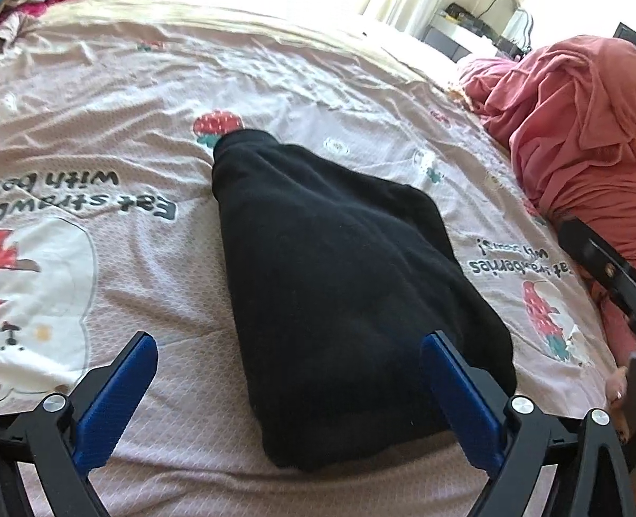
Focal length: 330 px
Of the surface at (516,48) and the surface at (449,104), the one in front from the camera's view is the surface at (449,104).
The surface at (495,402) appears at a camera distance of 0.073 metres.
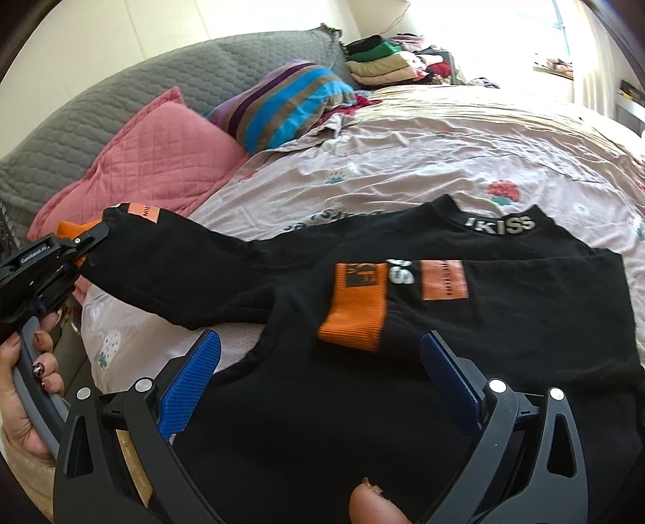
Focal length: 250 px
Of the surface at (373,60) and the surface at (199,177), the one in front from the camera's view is the surface at (199,177).
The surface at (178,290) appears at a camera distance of 0.239 metres.
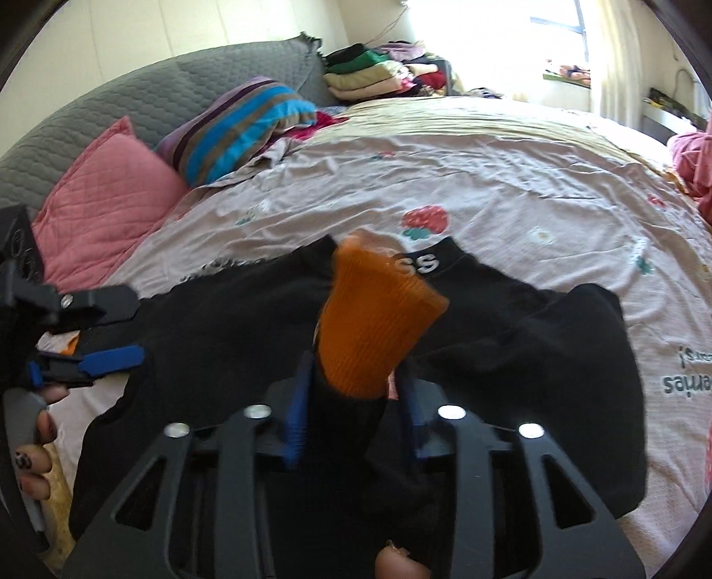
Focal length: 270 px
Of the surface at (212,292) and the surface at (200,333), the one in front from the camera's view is the surface at (200,333).
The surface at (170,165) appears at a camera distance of 0.631 metres.
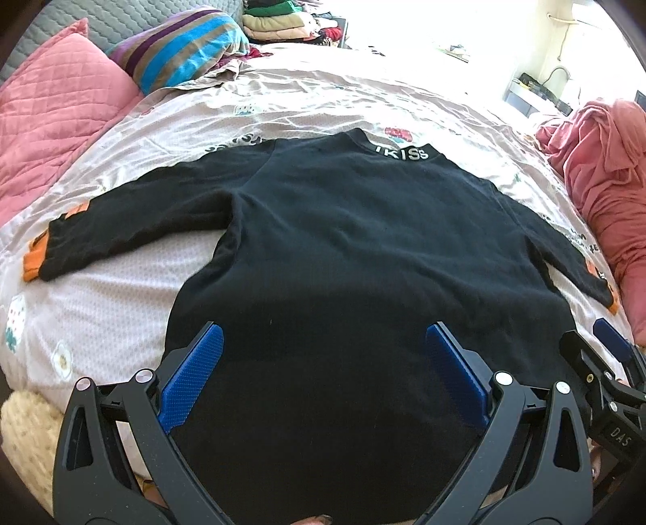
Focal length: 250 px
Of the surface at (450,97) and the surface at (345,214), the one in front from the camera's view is the surface at (345,214).
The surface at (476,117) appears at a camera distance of 0.583 metres.
